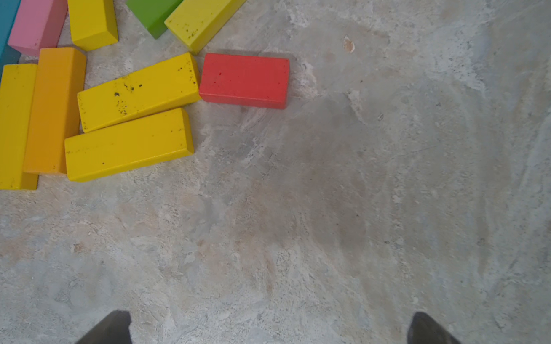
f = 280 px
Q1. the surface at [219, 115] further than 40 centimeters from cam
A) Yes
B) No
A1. B

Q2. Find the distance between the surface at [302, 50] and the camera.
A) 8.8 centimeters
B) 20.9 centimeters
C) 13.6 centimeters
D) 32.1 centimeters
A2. B

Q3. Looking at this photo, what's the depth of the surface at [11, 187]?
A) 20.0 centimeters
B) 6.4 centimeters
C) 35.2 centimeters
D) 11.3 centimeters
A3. A

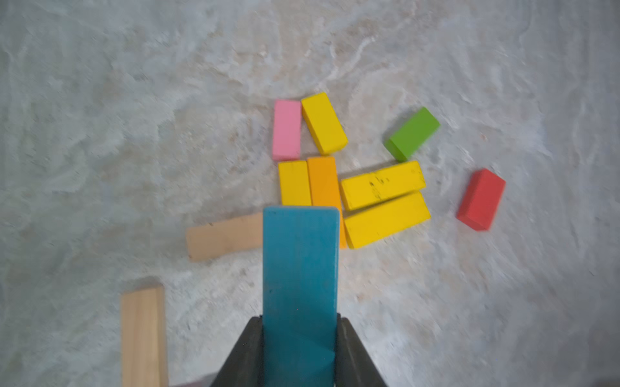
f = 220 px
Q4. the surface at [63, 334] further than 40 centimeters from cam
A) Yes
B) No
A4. B

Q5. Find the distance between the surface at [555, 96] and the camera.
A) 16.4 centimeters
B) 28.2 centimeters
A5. B

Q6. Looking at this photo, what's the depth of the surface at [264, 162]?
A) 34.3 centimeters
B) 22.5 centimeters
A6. B

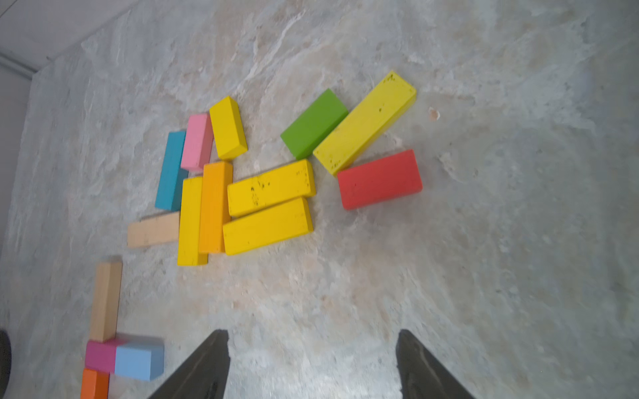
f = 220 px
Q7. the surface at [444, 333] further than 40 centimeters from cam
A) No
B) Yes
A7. A

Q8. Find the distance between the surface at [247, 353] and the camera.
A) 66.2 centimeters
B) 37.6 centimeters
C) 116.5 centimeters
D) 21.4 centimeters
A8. D

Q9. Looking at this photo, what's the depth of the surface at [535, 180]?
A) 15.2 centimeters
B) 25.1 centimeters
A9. A

